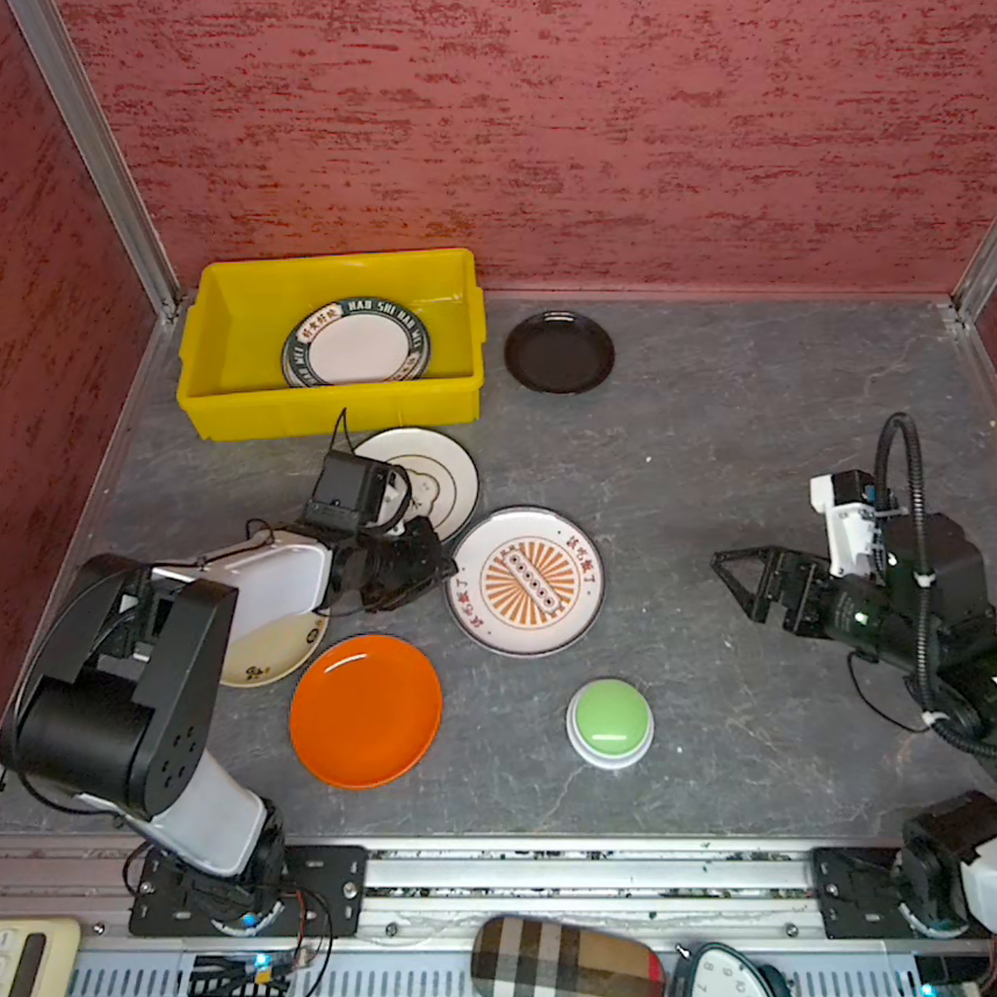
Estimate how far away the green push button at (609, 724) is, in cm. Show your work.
Opposite edges: (563, 724), (655, 724)
Actual size ≈ 9.1 cm
Size in pixels = 655 - 563 = 92 px
Focal length ≈ 840 px
Depth = focal length · actual size / size in pixels = 840 · 9.1 / 92 = 83.1 cm
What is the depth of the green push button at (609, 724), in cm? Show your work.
Opposite edges: (609, 678), (609, 770)
Actual size ≈ 8.8 cm
Size in pixels = 770 - 678 = 92 px
Depth = focal length · actual size / size in pixels = 840 · 8.8 / 92 = 80.3 cm
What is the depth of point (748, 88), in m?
1.016
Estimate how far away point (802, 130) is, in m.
1.062
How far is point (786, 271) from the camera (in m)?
1.256
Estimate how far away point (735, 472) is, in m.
1.058
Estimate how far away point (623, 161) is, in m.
1.098
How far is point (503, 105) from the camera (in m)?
1.035
